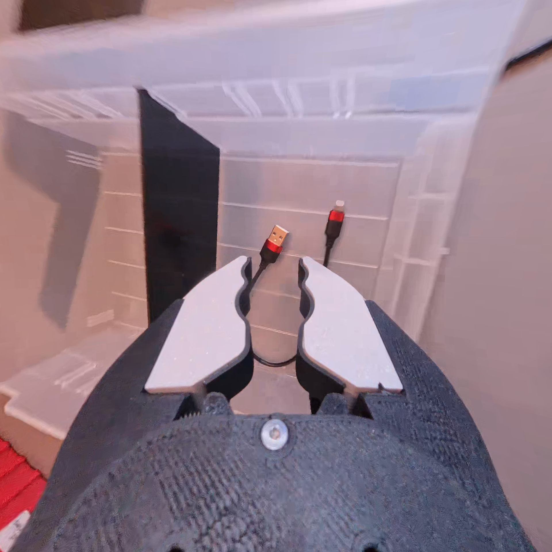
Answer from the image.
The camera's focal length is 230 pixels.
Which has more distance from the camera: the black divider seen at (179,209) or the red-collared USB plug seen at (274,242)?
The red-collared USB plug.
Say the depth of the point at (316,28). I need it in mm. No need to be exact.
70 mm.
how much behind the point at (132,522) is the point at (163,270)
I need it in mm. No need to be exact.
103 mm.
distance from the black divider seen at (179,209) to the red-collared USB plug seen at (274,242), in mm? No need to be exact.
70 mm.
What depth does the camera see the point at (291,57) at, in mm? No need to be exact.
82 mm.
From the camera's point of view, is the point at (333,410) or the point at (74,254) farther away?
The point at (74,254).
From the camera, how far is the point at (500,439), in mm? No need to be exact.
169 mm.
